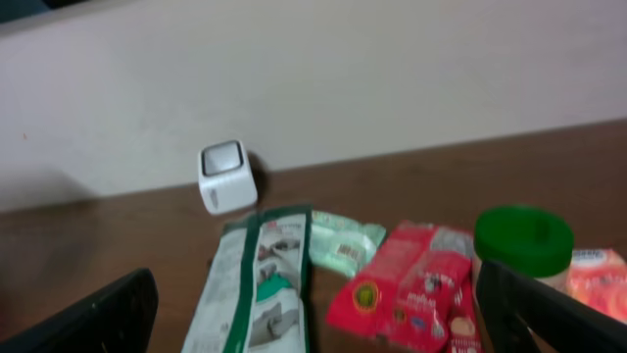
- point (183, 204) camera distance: 60.1 cm
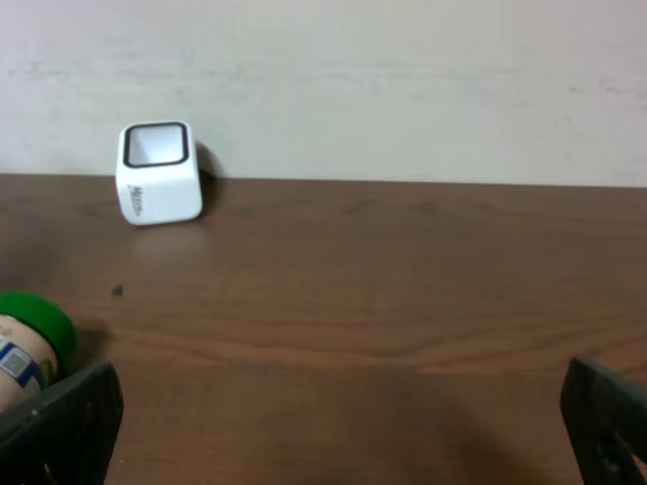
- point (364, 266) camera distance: 42.4 cm
